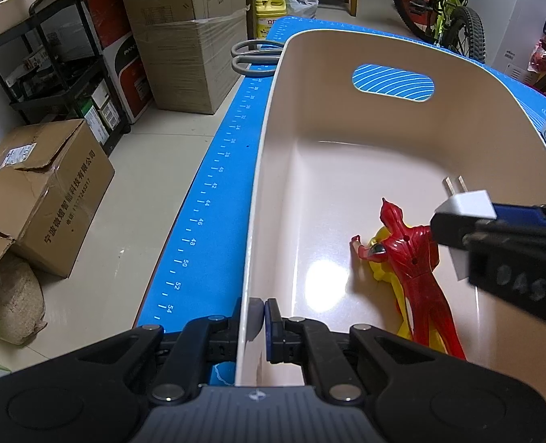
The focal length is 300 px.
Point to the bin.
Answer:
(258, 220)

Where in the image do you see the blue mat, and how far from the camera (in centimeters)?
(213, 179), 27.0 centimeters

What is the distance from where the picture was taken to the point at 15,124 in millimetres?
710

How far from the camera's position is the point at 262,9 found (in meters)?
1.110

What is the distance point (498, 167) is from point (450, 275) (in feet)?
0.348

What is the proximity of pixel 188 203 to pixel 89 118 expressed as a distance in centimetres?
77.4

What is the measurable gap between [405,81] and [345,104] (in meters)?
0.184

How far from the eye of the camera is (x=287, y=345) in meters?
0.093

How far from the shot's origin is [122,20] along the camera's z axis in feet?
2.312

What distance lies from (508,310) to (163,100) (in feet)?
3.675

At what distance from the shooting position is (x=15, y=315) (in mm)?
518

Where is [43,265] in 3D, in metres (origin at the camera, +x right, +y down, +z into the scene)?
(-0.591, 0.107, 0.610)

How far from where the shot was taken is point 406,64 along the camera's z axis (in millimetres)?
224

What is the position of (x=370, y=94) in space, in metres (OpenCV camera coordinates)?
(0.092, -0.120, 0.256)

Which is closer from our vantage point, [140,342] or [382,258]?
[140,342]

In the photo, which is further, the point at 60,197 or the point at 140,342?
the point at 60,197

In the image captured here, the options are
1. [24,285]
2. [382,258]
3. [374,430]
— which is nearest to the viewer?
[374,430]

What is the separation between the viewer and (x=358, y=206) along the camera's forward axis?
258mm

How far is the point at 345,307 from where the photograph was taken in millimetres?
211
